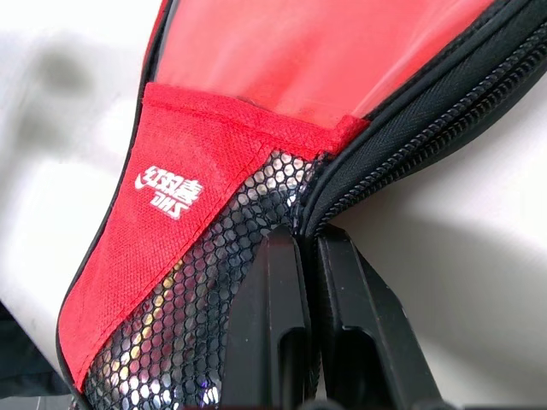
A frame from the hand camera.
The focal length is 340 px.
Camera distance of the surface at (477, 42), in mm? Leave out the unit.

69

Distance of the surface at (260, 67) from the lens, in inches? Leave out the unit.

4.7

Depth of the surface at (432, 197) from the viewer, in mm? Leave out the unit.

95

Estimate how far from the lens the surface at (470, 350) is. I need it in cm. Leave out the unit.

8.6

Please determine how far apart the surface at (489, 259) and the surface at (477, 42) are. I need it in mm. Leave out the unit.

53

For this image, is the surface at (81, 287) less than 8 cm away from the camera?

No.

